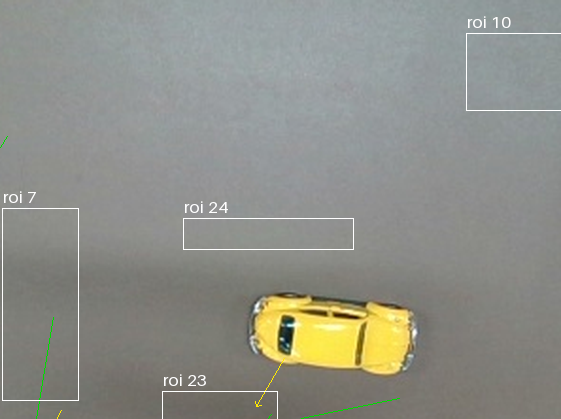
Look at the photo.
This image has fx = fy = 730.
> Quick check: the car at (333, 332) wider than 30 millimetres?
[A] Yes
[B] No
A
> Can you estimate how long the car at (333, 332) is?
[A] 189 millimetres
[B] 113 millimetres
B
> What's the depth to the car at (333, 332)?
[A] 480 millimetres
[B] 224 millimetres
A
